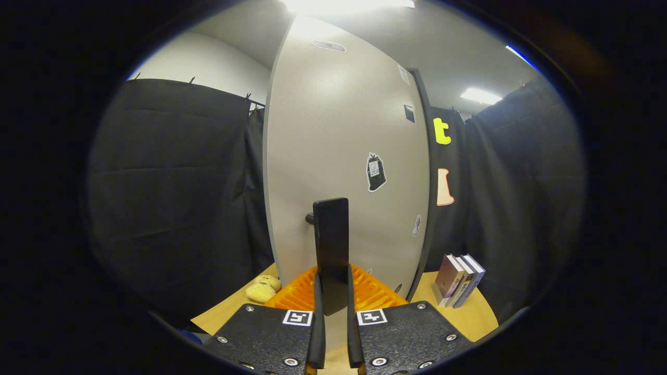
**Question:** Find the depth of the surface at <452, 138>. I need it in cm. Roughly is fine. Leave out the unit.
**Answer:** 97

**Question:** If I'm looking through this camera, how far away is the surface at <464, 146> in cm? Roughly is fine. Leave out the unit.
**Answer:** 92

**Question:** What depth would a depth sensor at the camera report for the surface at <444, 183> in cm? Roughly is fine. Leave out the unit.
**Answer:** 99

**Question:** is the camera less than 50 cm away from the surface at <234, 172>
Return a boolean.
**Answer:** false

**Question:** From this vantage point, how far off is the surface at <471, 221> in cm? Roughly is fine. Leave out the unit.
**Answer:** 85

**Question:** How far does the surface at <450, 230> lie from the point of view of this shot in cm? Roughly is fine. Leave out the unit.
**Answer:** 96

